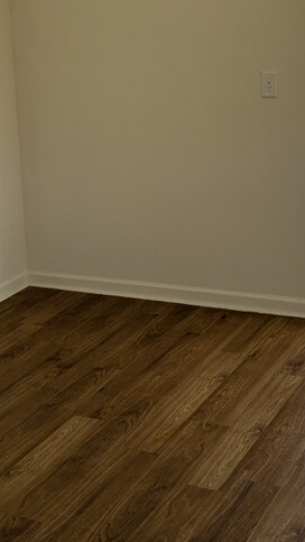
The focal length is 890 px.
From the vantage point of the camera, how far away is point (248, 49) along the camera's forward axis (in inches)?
164

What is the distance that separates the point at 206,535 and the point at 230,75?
2302 mm

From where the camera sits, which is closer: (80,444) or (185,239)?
(80,444)

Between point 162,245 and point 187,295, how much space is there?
0.29 m

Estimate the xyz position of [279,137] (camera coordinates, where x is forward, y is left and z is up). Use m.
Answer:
(4.23, -0.61, 0.64)

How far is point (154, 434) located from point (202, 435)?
0.18 metres

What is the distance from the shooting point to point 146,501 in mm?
2911

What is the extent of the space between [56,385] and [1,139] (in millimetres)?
1567

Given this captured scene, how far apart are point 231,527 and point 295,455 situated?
484mm

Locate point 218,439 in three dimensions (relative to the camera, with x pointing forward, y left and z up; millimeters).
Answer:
(3273, -235, -591)

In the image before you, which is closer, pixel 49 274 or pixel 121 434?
pixel 121 434

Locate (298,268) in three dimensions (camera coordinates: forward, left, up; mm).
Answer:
(4384, -716, 14)

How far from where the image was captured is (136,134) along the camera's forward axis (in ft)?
15.0

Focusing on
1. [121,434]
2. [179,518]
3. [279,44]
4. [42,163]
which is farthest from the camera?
[42,163]

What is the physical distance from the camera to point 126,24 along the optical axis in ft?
14.5

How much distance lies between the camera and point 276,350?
404cm

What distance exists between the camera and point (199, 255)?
15.1ft

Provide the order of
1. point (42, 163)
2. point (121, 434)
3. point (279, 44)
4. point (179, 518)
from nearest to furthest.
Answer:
1. point (179, 518)
2. point (121, 434)
3. point (279, 44)
4. point (42, 163)

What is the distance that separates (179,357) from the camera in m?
4.02

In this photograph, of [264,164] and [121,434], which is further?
[264,164]

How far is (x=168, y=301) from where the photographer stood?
15.6 feet

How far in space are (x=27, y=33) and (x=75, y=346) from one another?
171cm

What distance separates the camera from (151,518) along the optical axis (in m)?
2.81
